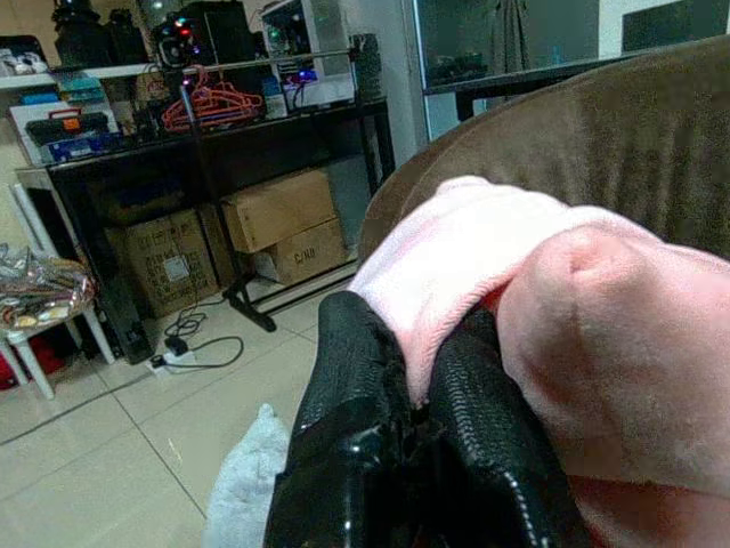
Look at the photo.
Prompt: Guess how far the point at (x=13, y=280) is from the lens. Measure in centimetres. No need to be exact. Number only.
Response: 133

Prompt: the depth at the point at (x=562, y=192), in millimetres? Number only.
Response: 626

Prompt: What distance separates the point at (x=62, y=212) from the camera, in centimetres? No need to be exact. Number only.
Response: 141

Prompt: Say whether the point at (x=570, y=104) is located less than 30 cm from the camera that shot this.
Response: nope

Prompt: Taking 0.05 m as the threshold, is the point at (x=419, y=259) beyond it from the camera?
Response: yep

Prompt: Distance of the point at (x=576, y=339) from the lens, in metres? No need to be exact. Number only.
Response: 0.06

